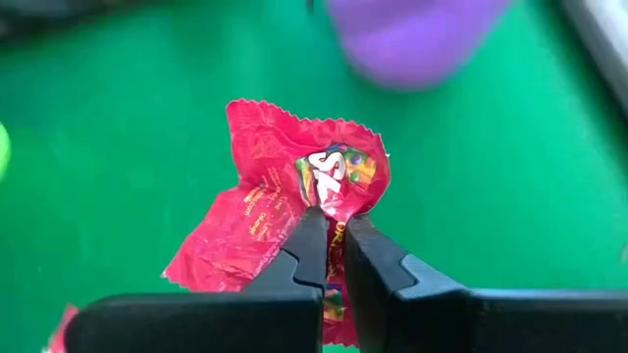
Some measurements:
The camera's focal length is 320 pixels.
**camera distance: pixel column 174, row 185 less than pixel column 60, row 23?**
yes

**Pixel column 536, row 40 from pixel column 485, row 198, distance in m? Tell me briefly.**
approx 0.150 m

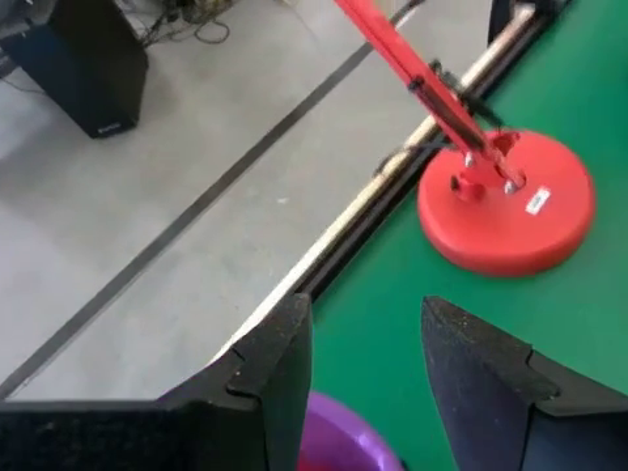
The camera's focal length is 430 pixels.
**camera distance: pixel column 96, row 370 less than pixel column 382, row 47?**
no

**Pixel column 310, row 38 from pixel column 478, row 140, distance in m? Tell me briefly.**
approx 2.026 m

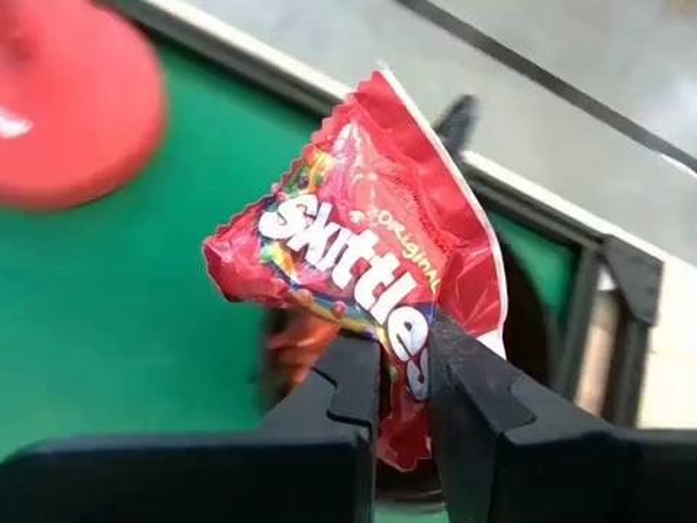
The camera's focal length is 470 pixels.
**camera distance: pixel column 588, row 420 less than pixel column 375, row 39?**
yes

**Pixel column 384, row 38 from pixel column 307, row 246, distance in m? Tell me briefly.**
approx 1.525 m

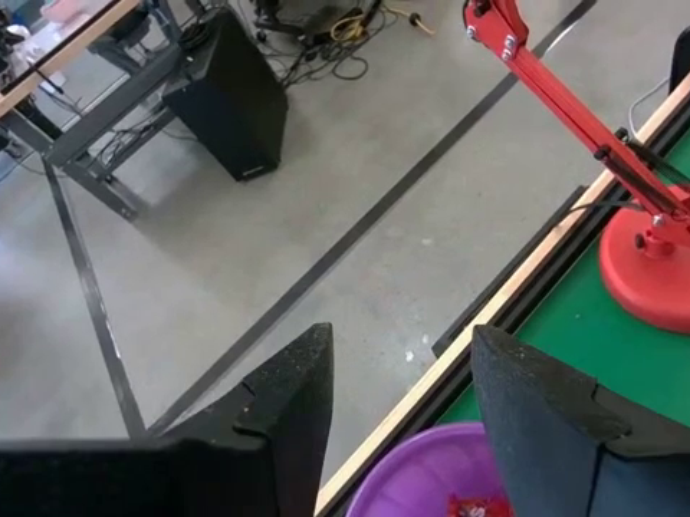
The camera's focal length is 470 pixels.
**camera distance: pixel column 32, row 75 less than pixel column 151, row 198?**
yes

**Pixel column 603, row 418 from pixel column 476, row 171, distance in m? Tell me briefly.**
approx 1.748 m

